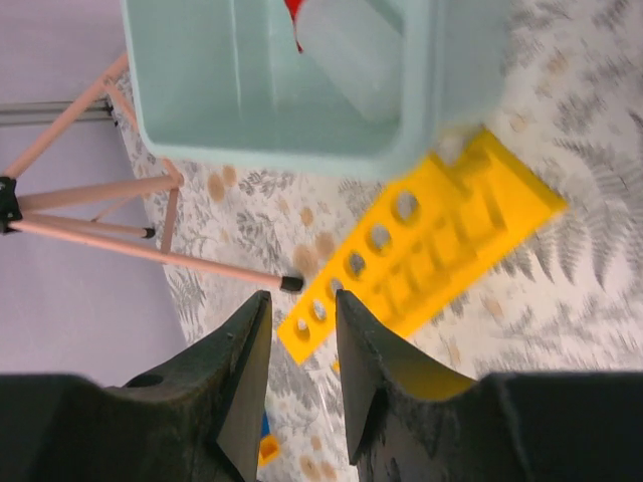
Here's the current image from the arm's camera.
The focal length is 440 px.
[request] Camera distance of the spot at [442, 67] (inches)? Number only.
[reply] 7.5
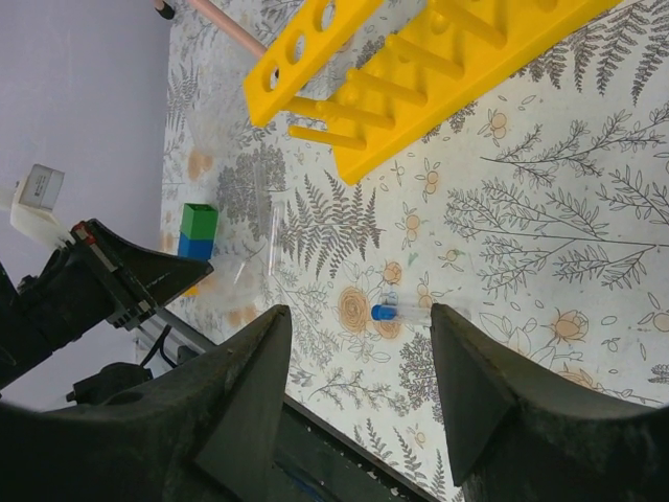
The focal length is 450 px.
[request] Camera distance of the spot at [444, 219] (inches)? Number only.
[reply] 12.4
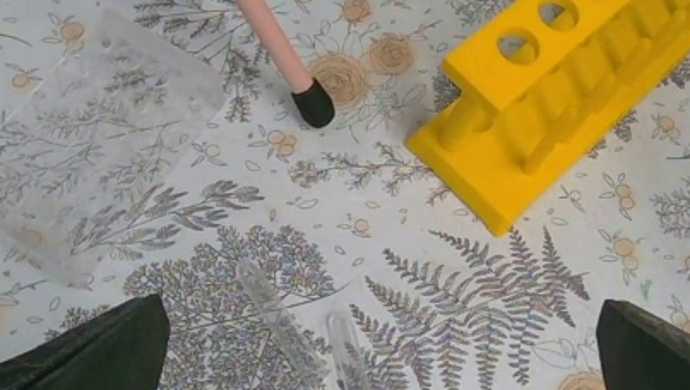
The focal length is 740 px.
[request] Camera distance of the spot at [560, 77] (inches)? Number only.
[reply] 17.6
